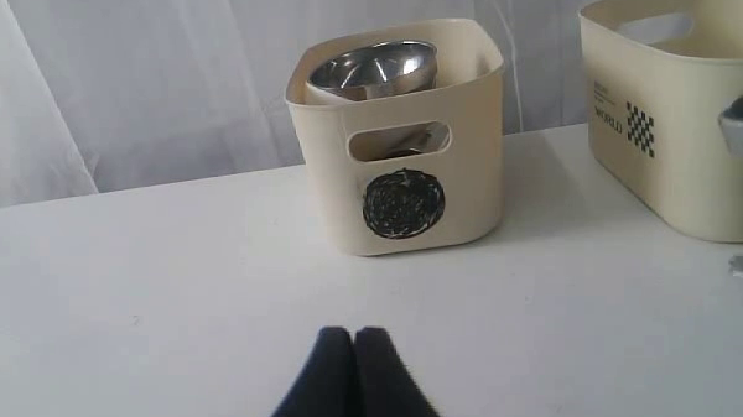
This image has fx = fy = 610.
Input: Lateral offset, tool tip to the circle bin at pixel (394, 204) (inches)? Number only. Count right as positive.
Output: 1.5
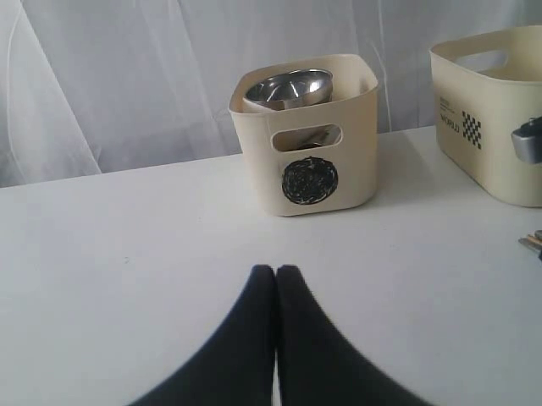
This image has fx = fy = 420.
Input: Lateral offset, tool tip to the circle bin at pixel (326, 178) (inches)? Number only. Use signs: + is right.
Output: 2.5
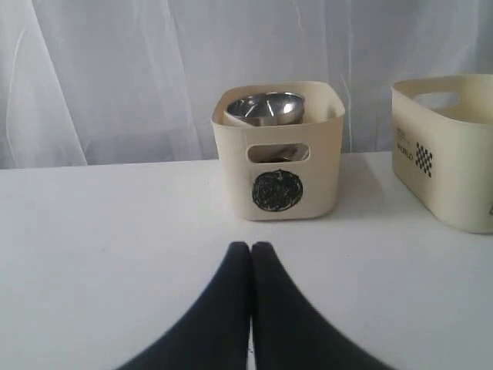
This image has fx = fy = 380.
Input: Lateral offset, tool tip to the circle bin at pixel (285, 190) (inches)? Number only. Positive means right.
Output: 2.0
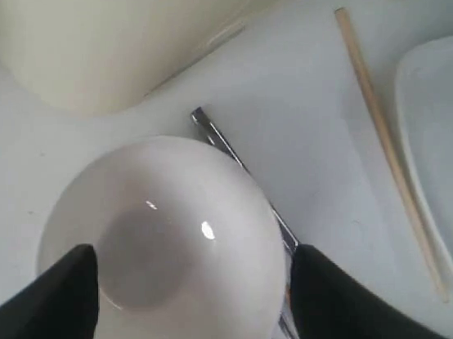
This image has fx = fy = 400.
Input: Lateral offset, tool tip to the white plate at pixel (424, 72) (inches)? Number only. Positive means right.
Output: 7.9
